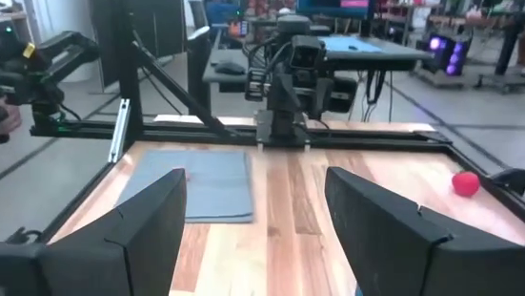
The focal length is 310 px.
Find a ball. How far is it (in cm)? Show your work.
Location: (466, 180)
Opposite edges: (465, 172), (465, 196)
Size in pixels = 196 - 172 = 24 px
Physical size: about 4.2 cm
Distance from the camera = focal length * physical size / size in pixels = 310 * 4.2 / 24 = 54.2 cm
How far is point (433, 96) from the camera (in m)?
3.705
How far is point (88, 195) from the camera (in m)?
0.554
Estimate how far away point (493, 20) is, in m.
3.894
